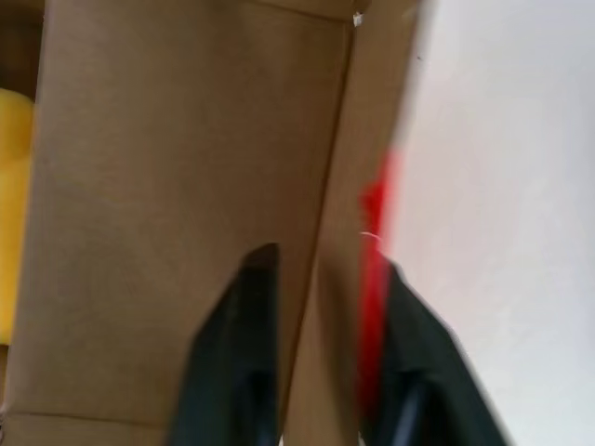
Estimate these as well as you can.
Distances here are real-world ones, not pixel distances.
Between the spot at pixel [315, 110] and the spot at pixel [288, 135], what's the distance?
1.3 cm
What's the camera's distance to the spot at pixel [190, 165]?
11.5 cm
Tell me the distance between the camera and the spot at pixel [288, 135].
12.2 cm
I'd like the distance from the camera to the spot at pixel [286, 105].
12.1 cm
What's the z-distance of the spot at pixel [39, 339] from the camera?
11.3 cm
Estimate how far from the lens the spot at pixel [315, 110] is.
12.3 cm
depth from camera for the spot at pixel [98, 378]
11.7 cm
